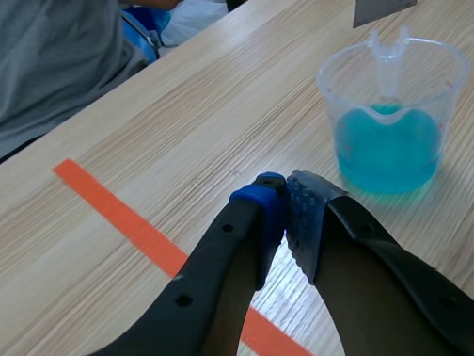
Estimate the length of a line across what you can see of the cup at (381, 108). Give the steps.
Actual size ~ 8.7 cm
Edges: (320, 88), (446, 129)
Apparent size = sqrt((446 - 320)**2 + (129 - 88)**2) = 133 px
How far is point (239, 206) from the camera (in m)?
0.102
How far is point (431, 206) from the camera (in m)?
0.266
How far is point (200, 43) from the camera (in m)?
0.493
